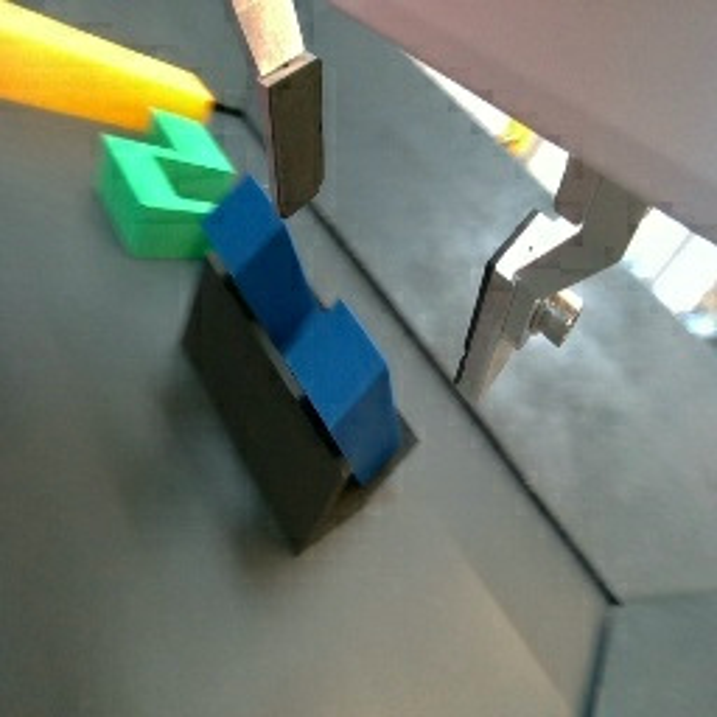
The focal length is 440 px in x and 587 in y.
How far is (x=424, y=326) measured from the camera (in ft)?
1.397

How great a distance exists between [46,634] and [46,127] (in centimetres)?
28.4

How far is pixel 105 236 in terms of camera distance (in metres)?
0.277

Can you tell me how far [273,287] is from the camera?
0.713 ft

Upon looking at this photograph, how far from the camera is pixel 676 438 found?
372mm

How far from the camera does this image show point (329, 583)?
21.5 cm

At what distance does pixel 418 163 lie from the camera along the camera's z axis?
1.595ft

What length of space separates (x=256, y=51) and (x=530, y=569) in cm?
29.9

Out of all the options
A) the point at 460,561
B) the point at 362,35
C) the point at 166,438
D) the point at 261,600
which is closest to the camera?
the point at 261,600

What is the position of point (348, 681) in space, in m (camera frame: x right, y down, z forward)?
(-0.001, 0.105, 0.190)

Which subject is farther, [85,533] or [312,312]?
[312,312]

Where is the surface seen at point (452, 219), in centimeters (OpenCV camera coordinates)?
(10.7, -11.2, 46.0)

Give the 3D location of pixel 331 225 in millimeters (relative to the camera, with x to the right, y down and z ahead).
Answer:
(-20, -111, 476)

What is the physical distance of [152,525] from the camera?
185 millimetres

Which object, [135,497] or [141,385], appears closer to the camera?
[135,497]

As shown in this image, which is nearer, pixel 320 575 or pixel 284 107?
pixel 284 107

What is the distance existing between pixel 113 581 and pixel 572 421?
0.361m

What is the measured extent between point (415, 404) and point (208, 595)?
0.218 meters

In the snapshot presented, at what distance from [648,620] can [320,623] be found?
26.1 centimetres

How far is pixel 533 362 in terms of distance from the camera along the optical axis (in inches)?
15.90

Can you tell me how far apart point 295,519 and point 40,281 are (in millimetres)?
164

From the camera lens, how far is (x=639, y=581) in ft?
1.122

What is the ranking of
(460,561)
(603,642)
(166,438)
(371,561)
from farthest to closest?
1. (603,642)
2. (460,561)
3. (371,561)
4. (166,438)
